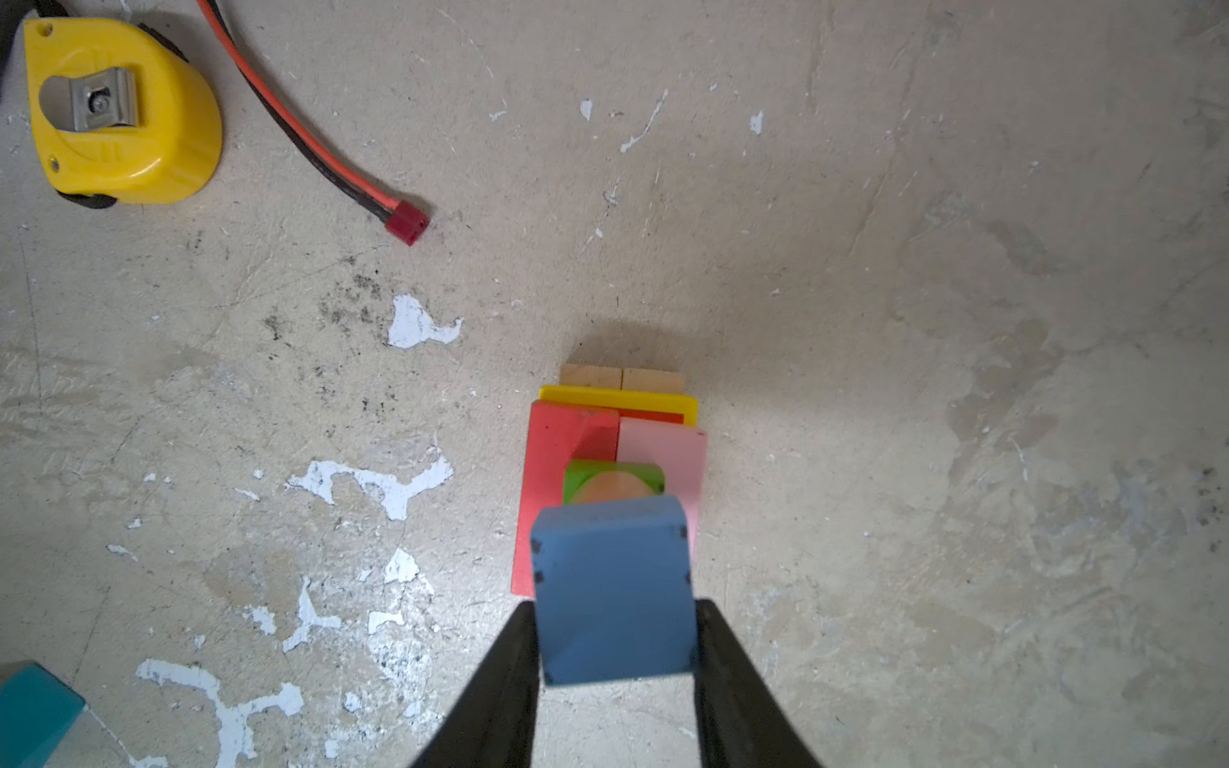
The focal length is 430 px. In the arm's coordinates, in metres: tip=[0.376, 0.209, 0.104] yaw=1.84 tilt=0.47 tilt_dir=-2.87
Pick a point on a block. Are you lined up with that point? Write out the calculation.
Block: pixel (612, 584)
Where the gripper would land: (608, 628)
Error right in the image ≈ 0.001 m
Error up in the image ≈ 0.015 m
Image right, in the arm's axes = (cos(yaw), sin(yaw)) = (cos(1.84), sin(1.84)) = (-0.266, 0.964)
Image up, in the arm's axes = (-sin(yaw), cos(yaw)) = (-0.964, -0.266)
Move = error right × image right + error up × image up = 0.001 × (-0.266, 0.964) + 0.015 × (-0.964, -0.266) = (-0.015, -0.003) m
Goal = tip + move = (0.376, 0.209) + (-0.015, -0.003) = (0.361, 0.206) m
Length of the move = √((-0.015)² + (-0.003)²) = 0.015 m
Lined up (within 0.02 m)? 0.015 < 0.02, so yes
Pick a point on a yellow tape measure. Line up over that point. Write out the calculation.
Yellow tape measure: pixel (120, 112)
Where the gripper would land: (608, 628)
Error right in the image ≈ -0.171 m
Error up in the image ≈ 0.140 m
Image right, in the arm's axes = (cos(yaw), sin(yaw)) = (cos(1.84), sin(1.84)) = (-0.266, 0.964)
Image up, in the arm's axes = (-sin(yaw), cos(yaw)) = (-0.964, -0.266)
Move = error right × image right + error up × image up = -0.171 × (-0.266, 0.964) + 0.140 × (-0.964, -0.266) = (-0.089, -0.202) m
Goal = tip + move = (0.376, 0.209) + (-0.089, -0.202) = (0.287, 0.007) m
Length of the move = √((-0.089)² + (-0.202)²) = 0.221 m
Lined up before moving (within 0.02 m)? 0.221 ≥ 0.02, so no
